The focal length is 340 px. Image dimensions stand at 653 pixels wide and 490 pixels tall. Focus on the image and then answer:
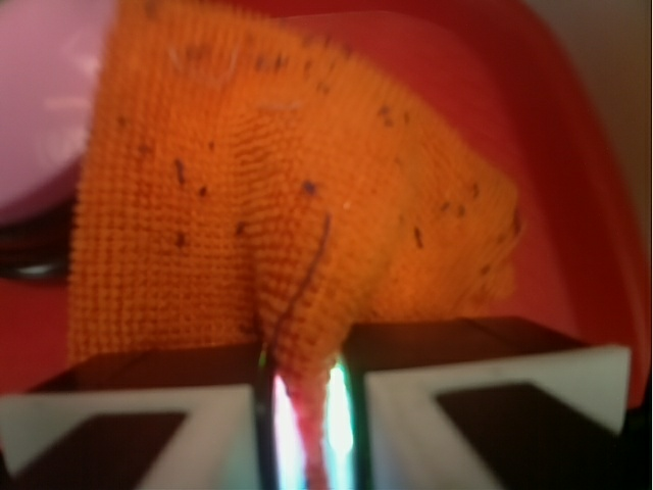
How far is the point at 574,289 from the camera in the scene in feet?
0.329

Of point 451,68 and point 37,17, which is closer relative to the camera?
point 37,17

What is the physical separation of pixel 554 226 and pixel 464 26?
0.246 feet

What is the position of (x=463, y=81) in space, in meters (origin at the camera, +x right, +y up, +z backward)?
(0.054, 0.059, -0.114)

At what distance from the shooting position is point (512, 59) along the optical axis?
10.5cm

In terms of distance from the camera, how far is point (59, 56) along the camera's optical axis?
0.075 m

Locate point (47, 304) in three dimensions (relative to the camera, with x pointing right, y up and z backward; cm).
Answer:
(-7.5, -1.6, -9.1)

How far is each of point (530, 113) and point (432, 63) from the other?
1.49 inches

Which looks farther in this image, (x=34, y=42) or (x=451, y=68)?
(x=451, y=68)

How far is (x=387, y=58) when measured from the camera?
11.8 centimetres

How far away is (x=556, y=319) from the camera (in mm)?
100

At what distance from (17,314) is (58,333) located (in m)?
0.015

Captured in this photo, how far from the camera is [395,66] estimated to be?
117 millimetres

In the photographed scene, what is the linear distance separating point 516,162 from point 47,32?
141mm

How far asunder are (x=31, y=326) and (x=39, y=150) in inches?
2.05

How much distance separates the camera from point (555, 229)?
0.103 m

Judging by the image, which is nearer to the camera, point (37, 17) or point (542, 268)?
point (37, 17)

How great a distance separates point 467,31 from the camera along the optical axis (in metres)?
0.111

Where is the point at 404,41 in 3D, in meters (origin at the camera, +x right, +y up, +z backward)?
(0.034, 0.076, -0.118)

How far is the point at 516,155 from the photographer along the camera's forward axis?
0.353 feet
